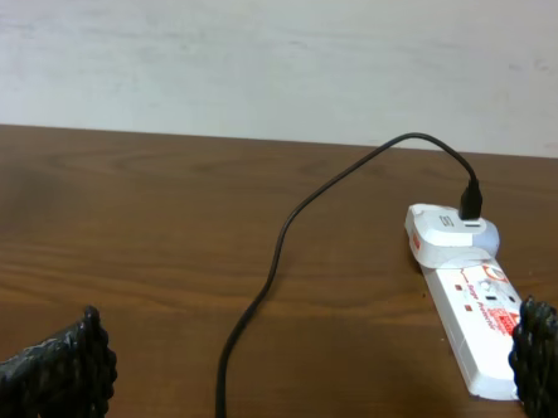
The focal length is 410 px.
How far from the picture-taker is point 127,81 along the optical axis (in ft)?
1.932

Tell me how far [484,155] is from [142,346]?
530 millimetres

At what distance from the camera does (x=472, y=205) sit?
0.331 meters

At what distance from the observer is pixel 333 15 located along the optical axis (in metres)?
0.524

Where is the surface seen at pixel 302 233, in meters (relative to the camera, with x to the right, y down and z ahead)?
(0.025, 0.025, 0.413)

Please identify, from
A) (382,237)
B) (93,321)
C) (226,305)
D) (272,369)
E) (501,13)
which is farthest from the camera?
(501,13)

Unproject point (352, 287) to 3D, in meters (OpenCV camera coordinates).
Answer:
(0.063, 0.067, 0.347)

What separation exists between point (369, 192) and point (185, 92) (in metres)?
0.302

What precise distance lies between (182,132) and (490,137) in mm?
466

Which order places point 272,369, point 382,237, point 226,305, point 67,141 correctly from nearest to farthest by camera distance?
point 272,369 → point 226,305 → point 382,237 → point 67,141

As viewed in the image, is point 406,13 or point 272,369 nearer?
point 272,369

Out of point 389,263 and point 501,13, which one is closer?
point 389,263

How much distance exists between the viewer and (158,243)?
0.395m

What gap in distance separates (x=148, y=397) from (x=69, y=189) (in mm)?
301

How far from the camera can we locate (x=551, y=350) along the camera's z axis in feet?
0.249

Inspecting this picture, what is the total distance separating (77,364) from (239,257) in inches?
11.48

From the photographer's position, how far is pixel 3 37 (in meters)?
0.569

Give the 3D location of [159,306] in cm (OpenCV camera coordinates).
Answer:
(-9.3, 7.6, 32.7)

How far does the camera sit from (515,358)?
0.087 metres

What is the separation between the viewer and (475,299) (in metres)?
0.300

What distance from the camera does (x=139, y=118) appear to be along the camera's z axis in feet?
2.027

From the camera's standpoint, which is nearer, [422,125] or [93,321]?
[93,321]

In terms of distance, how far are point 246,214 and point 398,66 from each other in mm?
306
